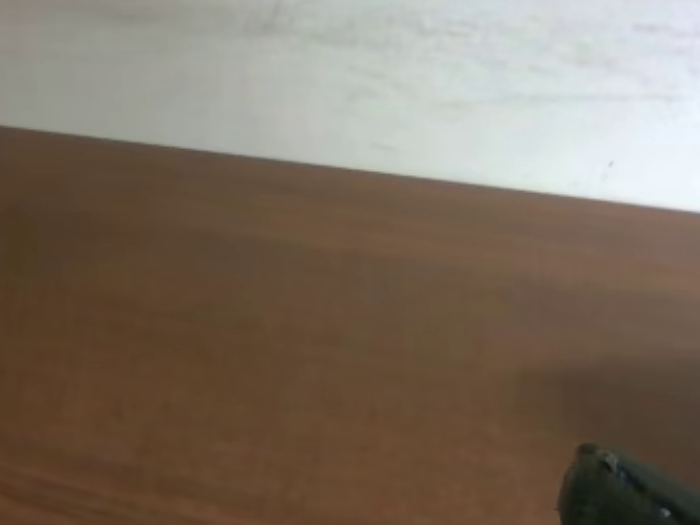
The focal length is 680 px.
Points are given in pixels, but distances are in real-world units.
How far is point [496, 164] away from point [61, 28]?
~41.7 cm
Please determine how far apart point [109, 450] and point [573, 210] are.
~43.4 cm
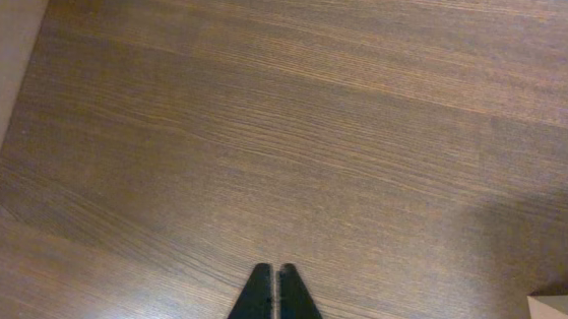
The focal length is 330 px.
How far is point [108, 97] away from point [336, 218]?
~34.8 cm
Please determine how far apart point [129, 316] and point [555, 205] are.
~50.8 cm
